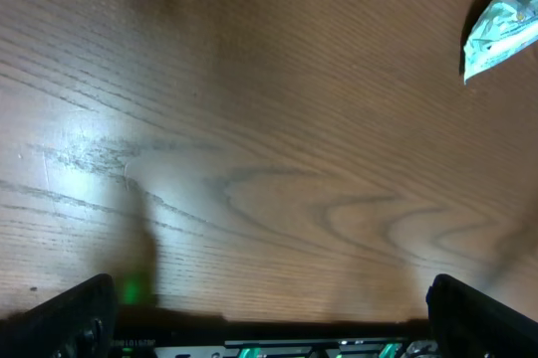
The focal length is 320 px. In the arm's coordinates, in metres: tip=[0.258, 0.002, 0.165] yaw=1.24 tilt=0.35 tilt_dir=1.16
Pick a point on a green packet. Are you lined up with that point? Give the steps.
Green packet: at (516, 21)
Going straight down, the gripper lands at: (186, 119)
Offset right in the picture ≈ 0.289 m
Offset up in the picture ≈ 0.070 m
Picture right, in the arm's axes = (cos(yaw), sin(yaw)) = (cos(1.24), sin(1.24)) = (0.325, 0.946)
Picture up, in the arm's axes = (-sin(yaw), cos(yaw)) = (-0.946, 0.325)
Move = offset right · picture right + offset up · picture up = 0.289 · (0.325, 0.946) + 0.070 · (-0.946, 0.325) = (0.028, 0.296) m
New position = tip + move = (0.258, 0.002) + (0.028, 0.296) = (0.286, 0.298) m
Distance to move = √(0.028² + 0.296²) = 0.297 m
Lined up (within 0.02 m)? 0.297 ≥ 0.02, so no
